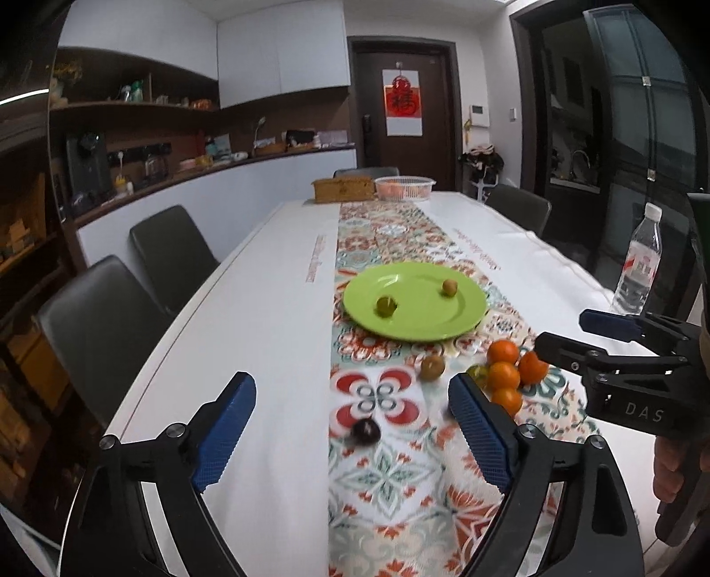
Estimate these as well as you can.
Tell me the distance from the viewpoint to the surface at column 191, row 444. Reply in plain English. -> From where the picture was taken, the surface at column 191, row 444 is about 6.4 cm away.
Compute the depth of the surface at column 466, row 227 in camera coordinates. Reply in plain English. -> The camera sees the surface at column 466, row 227 at a depth of 74.2 cm.
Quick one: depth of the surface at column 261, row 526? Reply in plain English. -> In this image, the depth of the surface at column 261, row 526 is roughly 15.9 cm.
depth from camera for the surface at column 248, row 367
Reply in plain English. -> Looking through the camera, the surface at column 248, row 367 is about 32.6 cm away.
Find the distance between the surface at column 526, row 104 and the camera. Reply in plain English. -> The distance from the camera to the surface at column 526, row 104 comes out to 127.7 cm.
